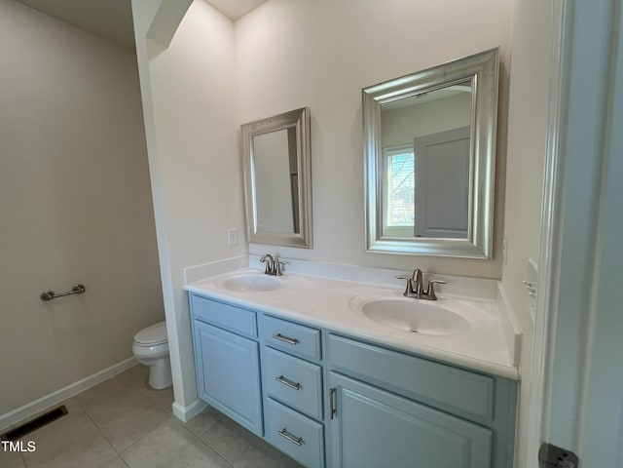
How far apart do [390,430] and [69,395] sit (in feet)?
7.68

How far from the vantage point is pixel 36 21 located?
177cm

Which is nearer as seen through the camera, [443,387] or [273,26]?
[443,387]

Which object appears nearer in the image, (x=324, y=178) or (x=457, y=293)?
(x=457, y=293)

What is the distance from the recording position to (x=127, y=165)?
2244mm

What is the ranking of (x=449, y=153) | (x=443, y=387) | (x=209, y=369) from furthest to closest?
1. (x=209, y=369)
2. (x=449, y=153)
3. (x=443, y=387)

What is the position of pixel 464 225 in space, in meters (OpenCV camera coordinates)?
(0.73, -0.04, 1.26)

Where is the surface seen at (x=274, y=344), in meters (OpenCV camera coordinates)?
(-0.18, 0.54, 1.30)

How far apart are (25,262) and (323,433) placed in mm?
2152

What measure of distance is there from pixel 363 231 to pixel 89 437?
207cm

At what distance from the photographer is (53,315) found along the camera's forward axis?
1.89 metres

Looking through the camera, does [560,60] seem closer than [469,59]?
Yes

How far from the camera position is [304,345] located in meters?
1.18

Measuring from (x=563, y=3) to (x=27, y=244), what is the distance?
105 inches

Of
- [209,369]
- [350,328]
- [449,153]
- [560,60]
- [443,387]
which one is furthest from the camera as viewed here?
[209,369]

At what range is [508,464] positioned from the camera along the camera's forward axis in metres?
0.80

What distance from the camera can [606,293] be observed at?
34cm

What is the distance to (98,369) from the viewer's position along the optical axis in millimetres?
2137

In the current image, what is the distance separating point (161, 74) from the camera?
152cm

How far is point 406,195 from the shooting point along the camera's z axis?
4.59 feet

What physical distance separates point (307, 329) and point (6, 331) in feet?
6.61

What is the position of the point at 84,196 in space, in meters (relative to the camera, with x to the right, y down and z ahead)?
(-1.73, -0.28, 2.02)

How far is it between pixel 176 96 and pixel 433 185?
1.56m
